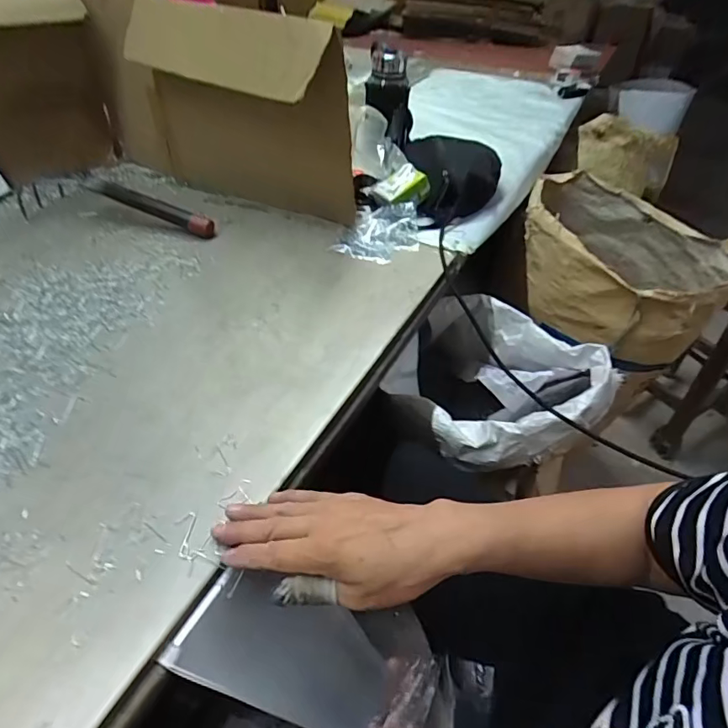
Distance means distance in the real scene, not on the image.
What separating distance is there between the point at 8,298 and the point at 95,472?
32.7 cm

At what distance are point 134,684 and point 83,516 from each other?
0.438ft

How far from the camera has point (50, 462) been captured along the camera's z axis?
415 mm

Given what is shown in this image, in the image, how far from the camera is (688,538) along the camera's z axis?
12.85 inches

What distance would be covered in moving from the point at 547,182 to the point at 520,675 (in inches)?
36.38

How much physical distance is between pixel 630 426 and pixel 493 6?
196.9cm

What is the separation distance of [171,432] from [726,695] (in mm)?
420

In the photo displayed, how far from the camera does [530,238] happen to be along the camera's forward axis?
922 mm

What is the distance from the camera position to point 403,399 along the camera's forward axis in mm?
655

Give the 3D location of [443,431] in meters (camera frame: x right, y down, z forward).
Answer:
(0.104, 0.088, 0.628)

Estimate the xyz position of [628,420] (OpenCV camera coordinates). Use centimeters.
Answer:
(81.7, 17.5, 148.5)

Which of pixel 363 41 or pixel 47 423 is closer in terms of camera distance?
pixel 47 423

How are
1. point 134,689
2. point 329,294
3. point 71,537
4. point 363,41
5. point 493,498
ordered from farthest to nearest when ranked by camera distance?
point 363,41 → point 493,498 → point 329,294 → point 71,537 → point 134,689

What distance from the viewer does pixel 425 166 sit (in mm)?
753

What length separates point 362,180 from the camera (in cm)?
79.7

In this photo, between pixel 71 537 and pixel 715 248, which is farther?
pixel 715 248

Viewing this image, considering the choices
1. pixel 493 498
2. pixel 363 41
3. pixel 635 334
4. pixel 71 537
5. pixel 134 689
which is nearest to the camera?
pixel 134 689

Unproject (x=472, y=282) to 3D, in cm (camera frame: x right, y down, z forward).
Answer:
(21.3, -16.0, 94.7)

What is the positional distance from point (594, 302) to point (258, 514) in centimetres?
72.1

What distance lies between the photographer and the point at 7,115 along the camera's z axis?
0.809 metres

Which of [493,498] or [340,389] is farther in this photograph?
[493,498]

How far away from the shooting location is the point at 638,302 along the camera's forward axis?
0.803m

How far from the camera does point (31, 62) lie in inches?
30.25
